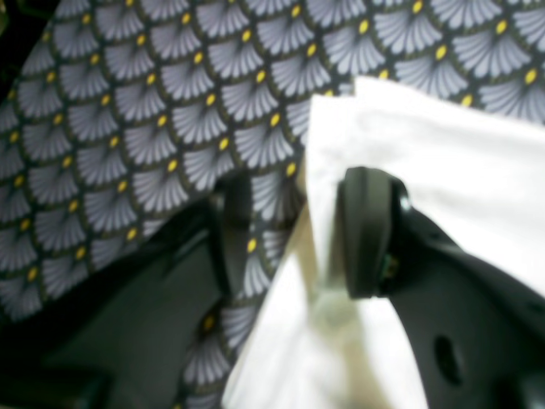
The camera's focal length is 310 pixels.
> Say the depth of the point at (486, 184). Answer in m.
0.113m, roughly.
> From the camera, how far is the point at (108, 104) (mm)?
It's about 188mm away.
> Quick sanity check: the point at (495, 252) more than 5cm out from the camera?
Yes.
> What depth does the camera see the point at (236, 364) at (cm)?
The depth is 13.6cm.
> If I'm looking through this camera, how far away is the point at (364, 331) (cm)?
It's 11.3cm away.
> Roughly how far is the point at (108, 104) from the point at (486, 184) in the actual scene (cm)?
19.9cm
